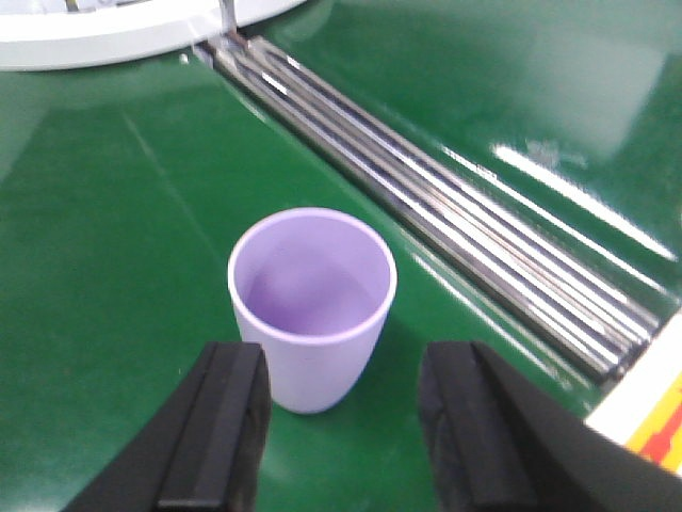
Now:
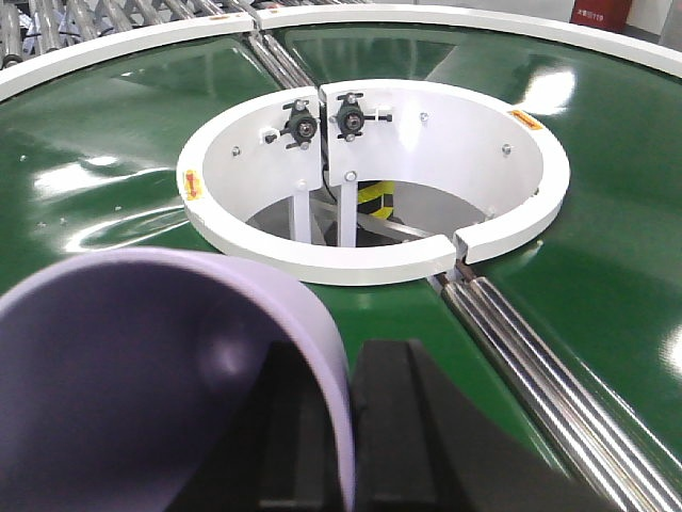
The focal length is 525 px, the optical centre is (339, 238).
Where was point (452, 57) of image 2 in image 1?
out of view
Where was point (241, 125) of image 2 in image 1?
out of view
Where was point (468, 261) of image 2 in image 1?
[239, 24]
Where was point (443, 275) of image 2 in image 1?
[207, 43]
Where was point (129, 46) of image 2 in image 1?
out of view
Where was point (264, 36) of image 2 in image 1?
out of view
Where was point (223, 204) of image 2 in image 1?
out of view
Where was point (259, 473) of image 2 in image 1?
on the gripper
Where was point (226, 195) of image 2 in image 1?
out of view
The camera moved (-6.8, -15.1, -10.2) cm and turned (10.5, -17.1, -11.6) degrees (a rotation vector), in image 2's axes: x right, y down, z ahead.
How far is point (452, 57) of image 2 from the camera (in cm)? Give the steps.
Match in image 1: out of view, so can't triangulate
Estimated depth ~ 129.4 cm
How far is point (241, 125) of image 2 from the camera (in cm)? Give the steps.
Match in image 1: out of view, so can't triangulate
Estimated depth ~ 97.5 cm
